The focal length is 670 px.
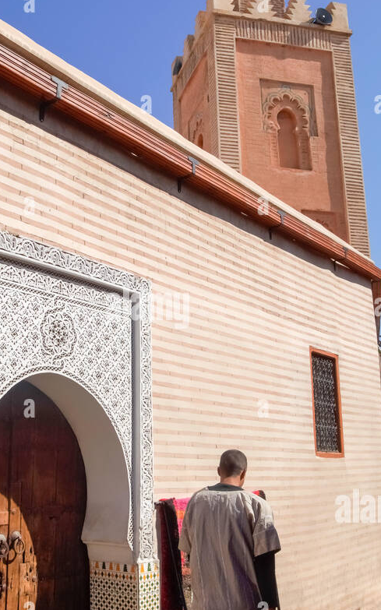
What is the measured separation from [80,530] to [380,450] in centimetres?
516

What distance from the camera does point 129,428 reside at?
4295 millimetres

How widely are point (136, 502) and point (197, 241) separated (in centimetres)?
220

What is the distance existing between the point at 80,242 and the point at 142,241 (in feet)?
2.25

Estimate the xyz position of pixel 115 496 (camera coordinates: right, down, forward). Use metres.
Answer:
(-0.48, 1.24, 4.22)

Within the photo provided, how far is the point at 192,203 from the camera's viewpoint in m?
5.49

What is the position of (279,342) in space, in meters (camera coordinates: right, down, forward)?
(0.84, 0.36, 6.35)

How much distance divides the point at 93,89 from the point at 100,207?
2.89ft

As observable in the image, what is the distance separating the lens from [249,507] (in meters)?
3.16

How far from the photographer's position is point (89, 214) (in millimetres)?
4357

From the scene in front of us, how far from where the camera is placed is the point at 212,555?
3123 millimetres

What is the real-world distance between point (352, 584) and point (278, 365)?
2.73 meters

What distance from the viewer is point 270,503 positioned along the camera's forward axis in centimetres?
569

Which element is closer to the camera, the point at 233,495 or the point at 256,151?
the point at 233,495

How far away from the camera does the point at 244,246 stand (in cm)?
610

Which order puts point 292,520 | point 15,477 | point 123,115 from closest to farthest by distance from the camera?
1. point 15,477
2. point 123,115
3. point 292,520

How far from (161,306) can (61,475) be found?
141 centimetres

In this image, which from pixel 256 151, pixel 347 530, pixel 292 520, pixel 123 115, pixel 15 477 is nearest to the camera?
pixel 15 477

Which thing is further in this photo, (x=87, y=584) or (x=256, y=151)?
(x=256, y=151)

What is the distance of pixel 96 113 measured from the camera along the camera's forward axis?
14.5 feet

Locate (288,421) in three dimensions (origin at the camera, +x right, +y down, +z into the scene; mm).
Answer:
(916, 1090, 6245)

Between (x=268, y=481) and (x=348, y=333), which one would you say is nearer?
(x=268, y=481)

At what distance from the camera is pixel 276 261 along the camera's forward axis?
6617 millimetres
